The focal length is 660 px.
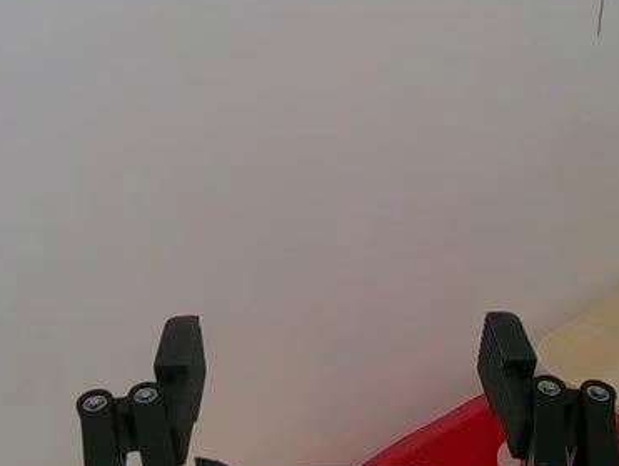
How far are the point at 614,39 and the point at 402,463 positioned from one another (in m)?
0.407

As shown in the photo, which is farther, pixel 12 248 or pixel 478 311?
pixel 478 311

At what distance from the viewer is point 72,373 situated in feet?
1.230

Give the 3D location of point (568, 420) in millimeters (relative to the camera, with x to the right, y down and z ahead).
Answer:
(59, 42, 144)

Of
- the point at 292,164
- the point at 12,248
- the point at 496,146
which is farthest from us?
the point at 496,146

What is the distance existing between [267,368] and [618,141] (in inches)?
15.83

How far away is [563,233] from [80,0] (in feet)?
1.484

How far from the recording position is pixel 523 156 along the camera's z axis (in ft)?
1.799

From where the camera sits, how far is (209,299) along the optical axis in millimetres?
413

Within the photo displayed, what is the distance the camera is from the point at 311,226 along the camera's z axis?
44.5 centimetres

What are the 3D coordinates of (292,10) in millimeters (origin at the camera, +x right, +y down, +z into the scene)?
(-10, -133, 403)

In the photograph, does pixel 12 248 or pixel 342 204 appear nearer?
pixel 12 248

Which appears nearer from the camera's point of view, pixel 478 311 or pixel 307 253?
pixel 307 253

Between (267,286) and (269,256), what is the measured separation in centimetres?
2.1

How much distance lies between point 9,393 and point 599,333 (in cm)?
52.4

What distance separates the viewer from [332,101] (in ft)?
1.421

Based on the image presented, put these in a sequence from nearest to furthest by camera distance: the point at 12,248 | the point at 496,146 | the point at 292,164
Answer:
the point at 12,248, the point at 292,164, the point at 496,146

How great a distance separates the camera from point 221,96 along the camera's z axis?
391 millimetres

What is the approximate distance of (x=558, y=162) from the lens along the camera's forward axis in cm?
57.4

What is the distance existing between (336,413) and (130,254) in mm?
205

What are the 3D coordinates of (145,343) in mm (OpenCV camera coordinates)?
(-98, 67, 396)

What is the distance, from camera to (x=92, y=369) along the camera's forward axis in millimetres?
381

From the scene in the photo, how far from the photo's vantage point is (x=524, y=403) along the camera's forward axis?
0.492 ft
